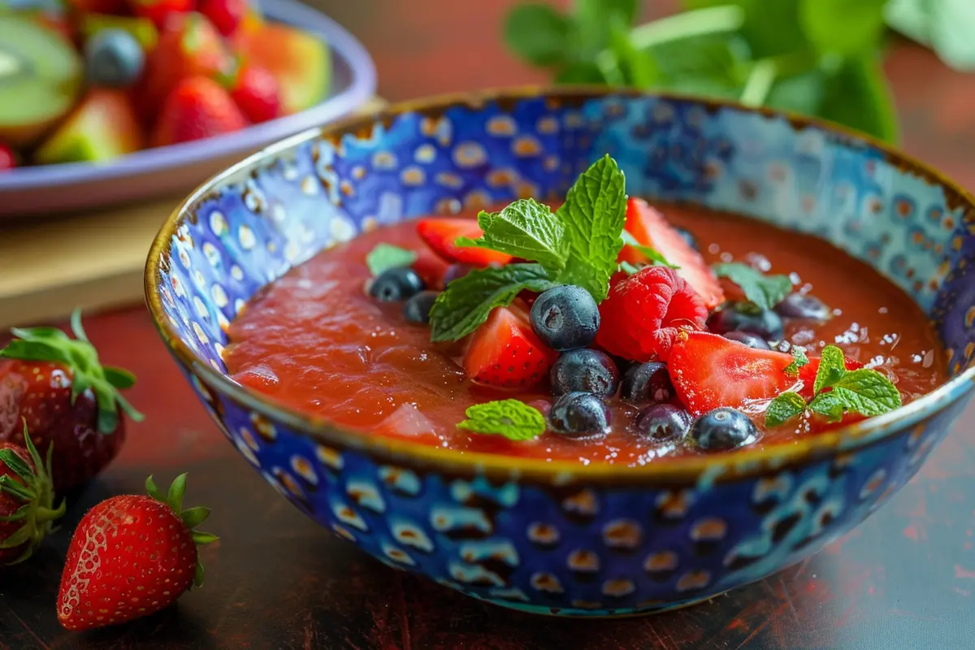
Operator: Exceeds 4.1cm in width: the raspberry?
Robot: no
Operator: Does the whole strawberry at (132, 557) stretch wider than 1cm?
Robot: yes
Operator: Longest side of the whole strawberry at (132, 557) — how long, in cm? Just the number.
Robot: 3.4
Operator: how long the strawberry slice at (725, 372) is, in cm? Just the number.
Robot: 2.4
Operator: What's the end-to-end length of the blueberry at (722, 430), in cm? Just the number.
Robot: 1.2
